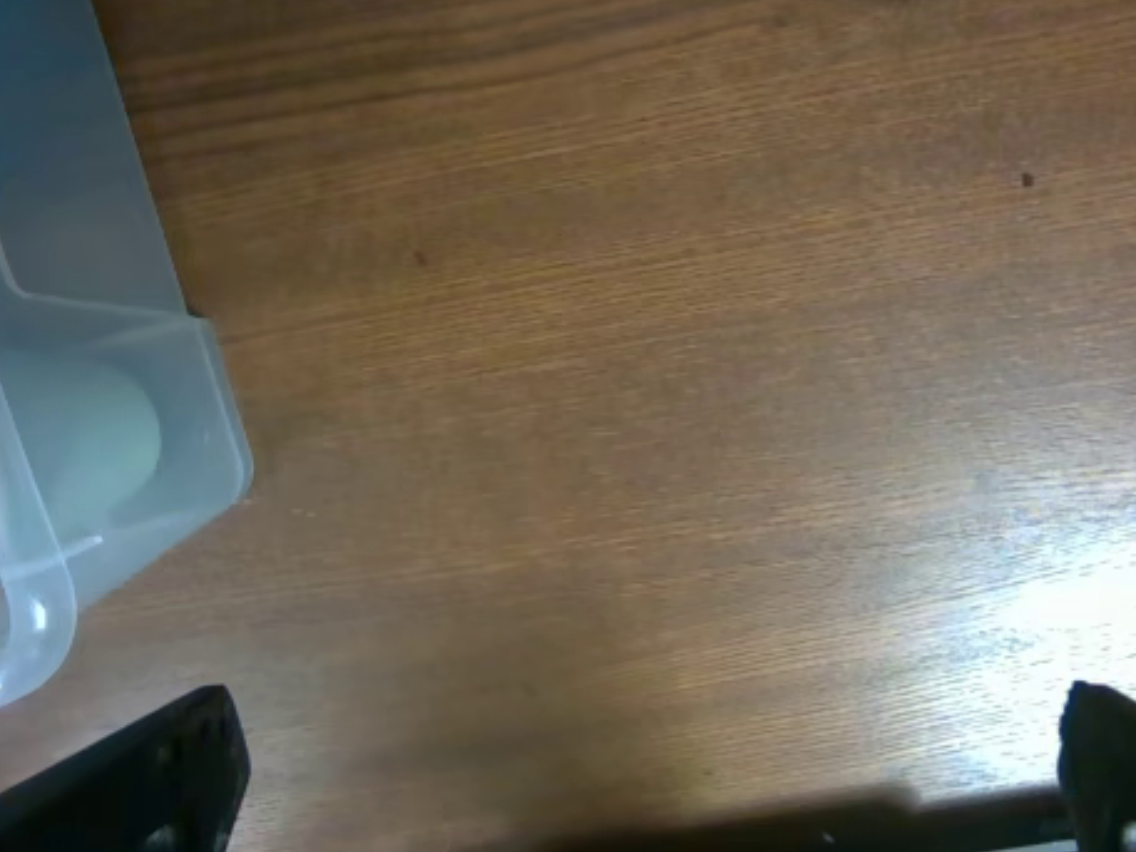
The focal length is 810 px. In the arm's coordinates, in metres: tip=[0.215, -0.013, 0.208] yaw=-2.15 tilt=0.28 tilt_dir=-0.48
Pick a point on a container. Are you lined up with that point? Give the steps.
Container: pixel (70, 361)
Spot straight below the gripper: (654, 444)
Error right in the picture ≈ -0.190 m
Error up in the picture ≈ 0.035 m
Picture right, in the arm's axes = (cos(yaw), sin(yaw)) = (cos(-2.15), sin(-2.15)) = (-0.547, -0.837)
Picture up, in the arm's axes = (-sin(yaw), cos(yaw)) = (0.837, -0.547)
Move = error right * picture right + error up * picture up = -0.190 * (-0.547, -0.837) + 0.035 * (0.837, -0.547) = (0.133, 0.140) m
Goal = tip + move = (0.215, -0.013) + (0.133, 0.140) = (0.348, 0.127) m
Length of the move = sqrt(0.133^2 + 0.140^2) = 0.193 m
Lined up (within 0.02 m)? 0.193 >= 0.02, so no
